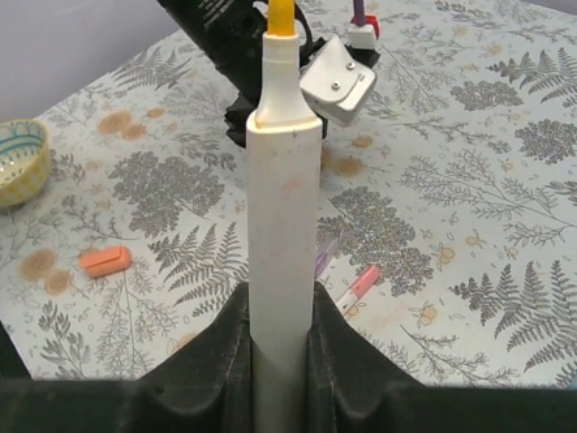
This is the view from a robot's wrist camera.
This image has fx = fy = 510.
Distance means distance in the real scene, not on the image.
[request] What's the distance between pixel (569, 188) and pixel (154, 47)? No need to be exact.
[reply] Estimated: 59 cm.
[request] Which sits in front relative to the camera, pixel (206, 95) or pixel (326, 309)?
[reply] Pixel (326, 309), I think.
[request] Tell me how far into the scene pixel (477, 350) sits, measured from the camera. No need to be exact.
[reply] Maybe 37 cm.
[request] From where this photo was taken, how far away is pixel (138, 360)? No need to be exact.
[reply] Roughly 42 cm.
